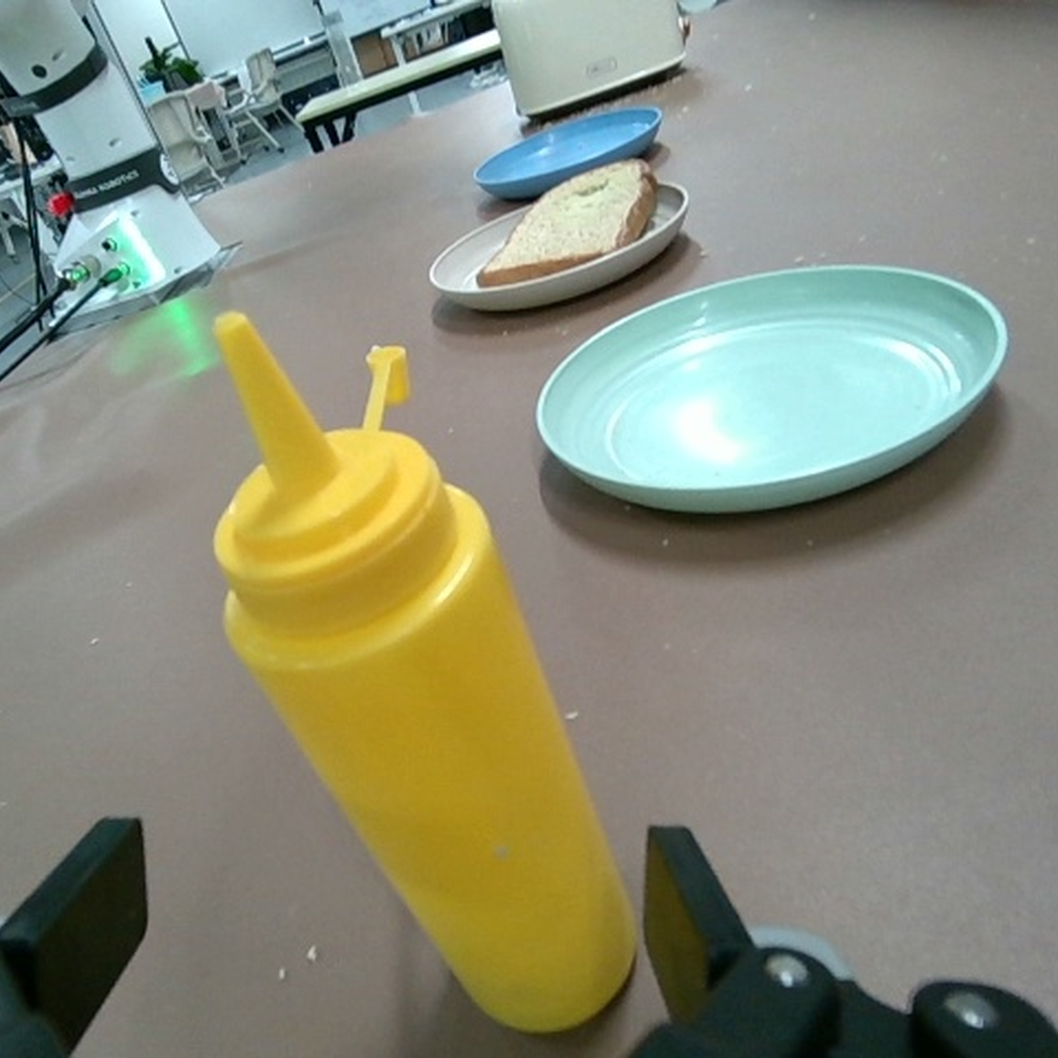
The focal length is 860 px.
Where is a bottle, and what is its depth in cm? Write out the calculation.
Pixel: (413, 706)
Edges: (280, 715), (525, 623)
Size in pixels = sqrt((525 - 280)**2 + (715 - 623)**2) = 262 px
Physical size ~ 4.5 cm
Distance from the camera = focal length * physical size / size in pixels = 860 * 4.5 / 262 = 14.8 cm
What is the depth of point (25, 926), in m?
0.115
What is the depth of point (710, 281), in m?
0.542
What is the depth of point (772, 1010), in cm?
9.7
